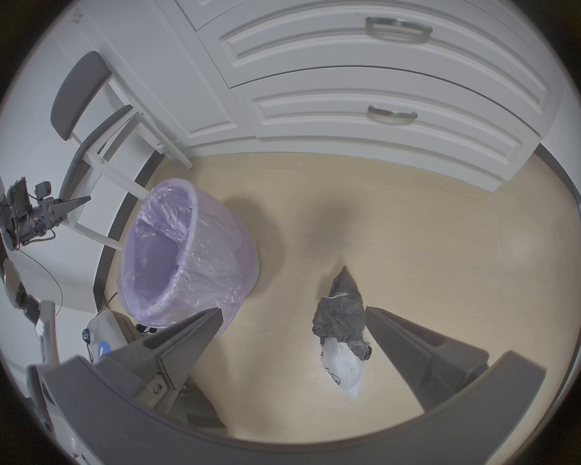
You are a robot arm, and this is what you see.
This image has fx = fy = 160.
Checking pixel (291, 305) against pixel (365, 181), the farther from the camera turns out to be pixel (365, 181).
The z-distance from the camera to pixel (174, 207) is 28 cm.
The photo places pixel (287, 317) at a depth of 33 cm.
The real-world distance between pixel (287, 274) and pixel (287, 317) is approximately 10 cm.
